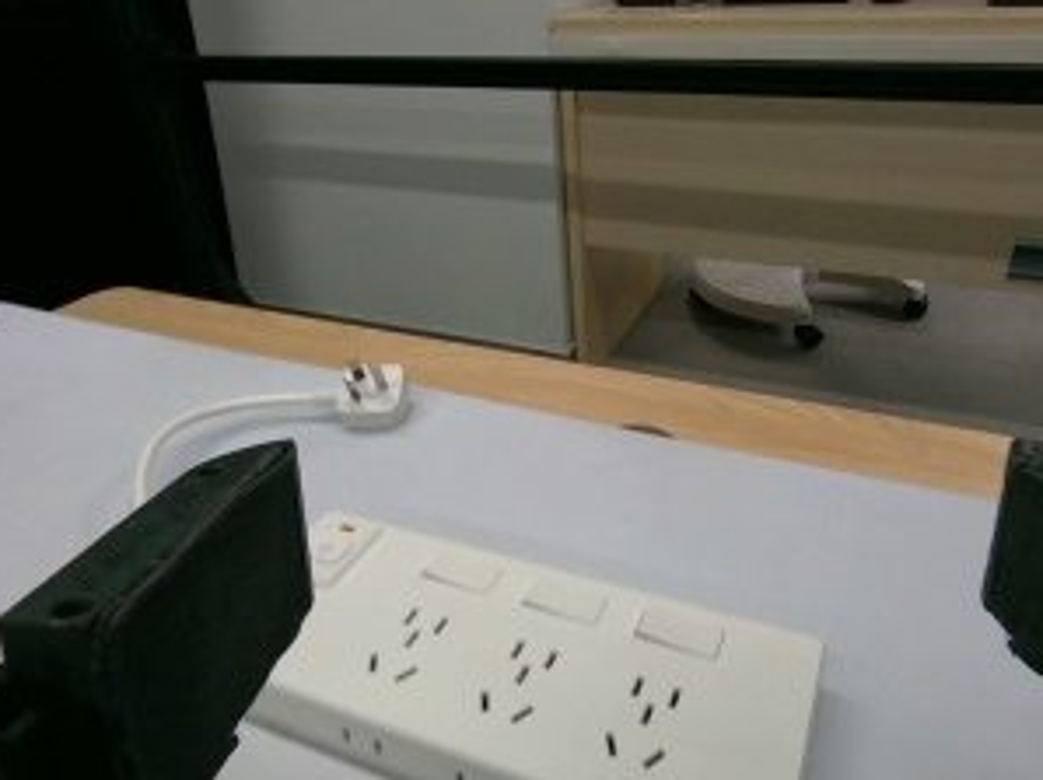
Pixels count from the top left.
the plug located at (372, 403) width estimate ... 1.6 inches
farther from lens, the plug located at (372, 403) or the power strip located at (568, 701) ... the plug
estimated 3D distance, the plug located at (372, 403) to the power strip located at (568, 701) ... 9.1 inches
